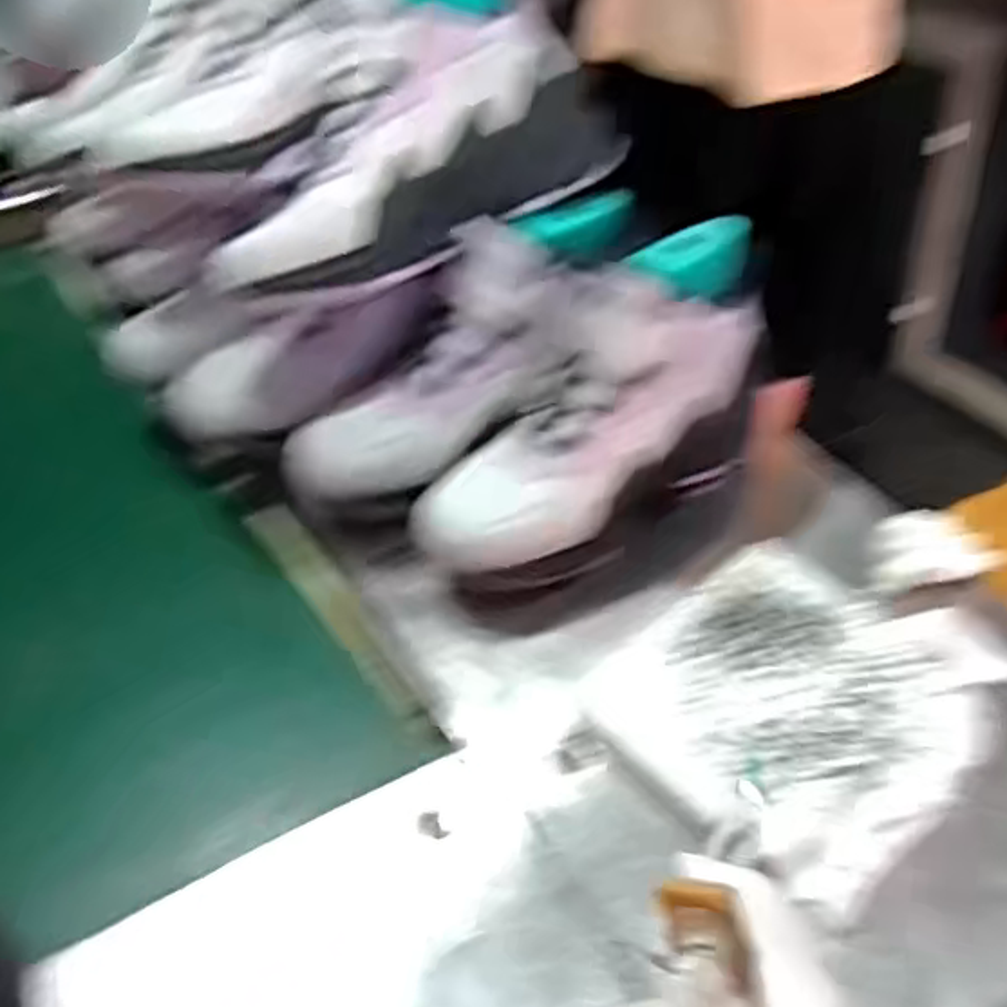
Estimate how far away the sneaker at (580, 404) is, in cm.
62.0
